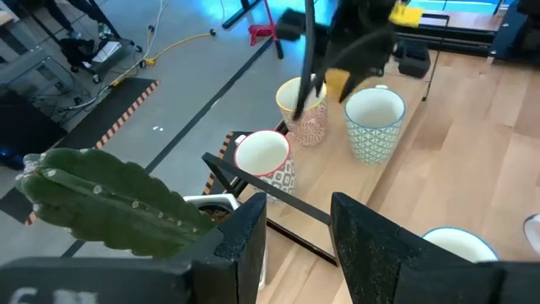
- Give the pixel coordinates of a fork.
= No fork visible
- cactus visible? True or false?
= True
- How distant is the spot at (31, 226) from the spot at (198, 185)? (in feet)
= 3.9
